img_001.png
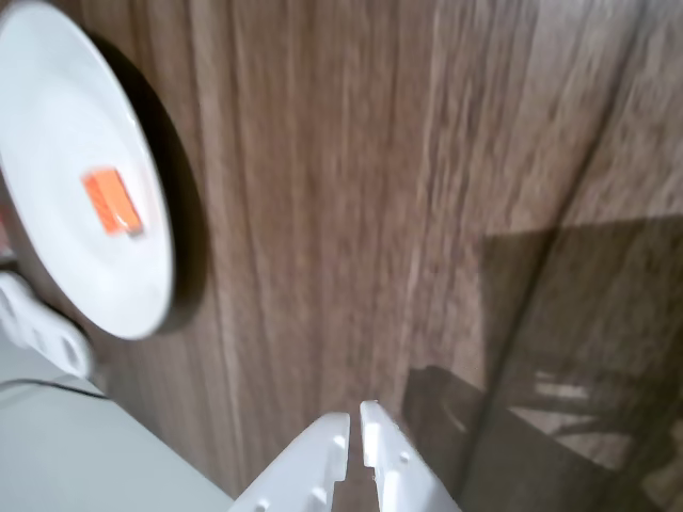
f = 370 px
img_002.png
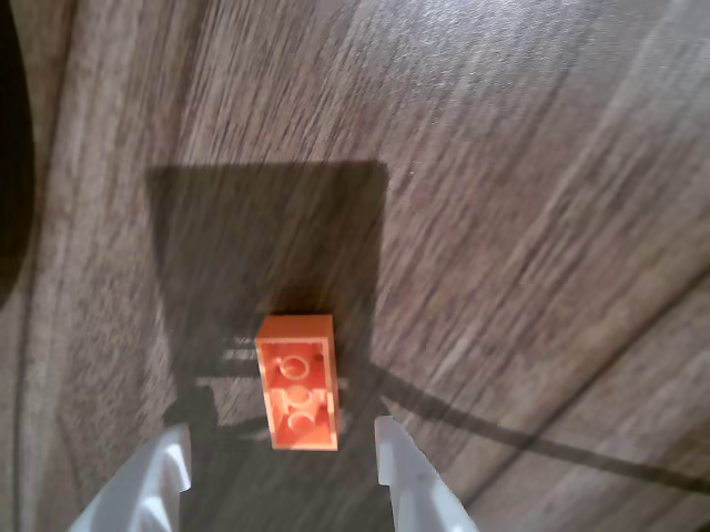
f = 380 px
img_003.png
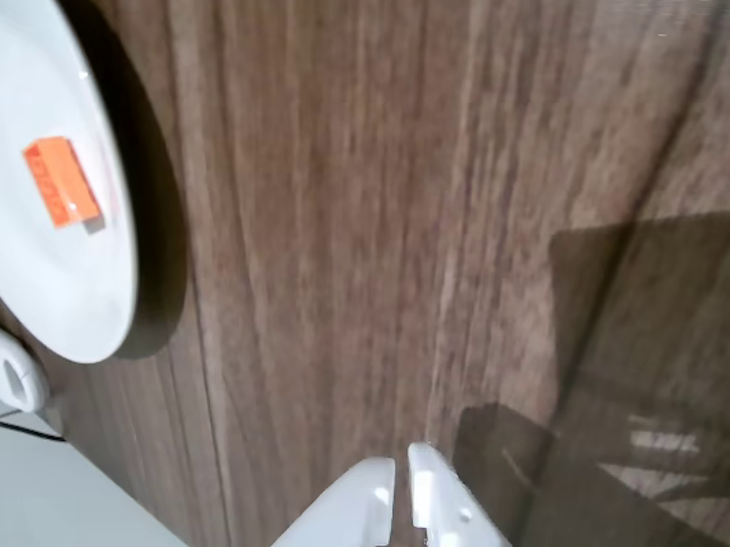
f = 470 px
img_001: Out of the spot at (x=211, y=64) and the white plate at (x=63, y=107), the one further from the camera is the white plate at (x=63, y=107).
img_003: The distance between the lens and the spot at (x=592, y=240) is 0.11 meters.
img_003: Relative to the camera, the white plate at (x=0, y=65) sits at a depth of 0.22 meters.
